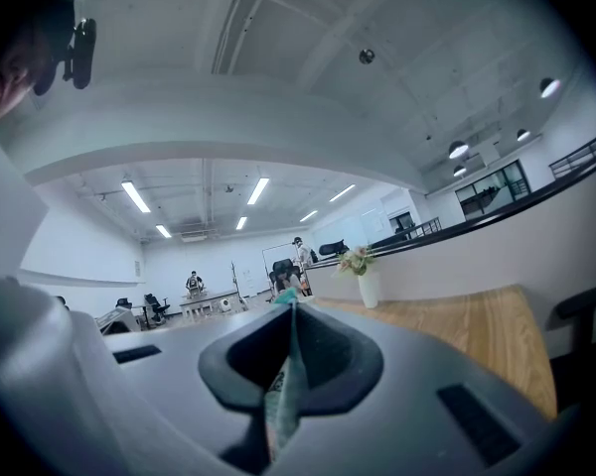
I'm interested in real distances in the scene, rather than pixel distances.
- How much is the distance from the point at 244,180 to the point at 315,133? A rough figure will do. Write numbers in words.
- two hundred forty-seven centimetres
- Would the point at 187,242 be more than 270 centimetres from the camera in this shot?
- yes
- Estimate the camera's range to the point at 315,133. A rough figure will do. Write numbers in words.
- one hundred sixty-nine centimetres
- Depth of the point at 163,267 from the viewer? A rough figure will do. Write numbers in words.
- three hundred ninety-five centimetres
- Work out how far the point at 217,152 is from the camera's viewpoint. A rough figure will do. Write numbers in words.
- one hundred twelve centimetres
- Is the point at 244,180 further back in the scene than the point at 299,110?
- yes
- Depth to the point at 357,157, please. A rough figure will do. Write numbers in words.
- two hundred eight centimetres
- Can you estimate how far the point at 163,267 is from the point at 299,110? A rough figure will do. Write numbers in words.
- five hundred seventy-nine centimetres
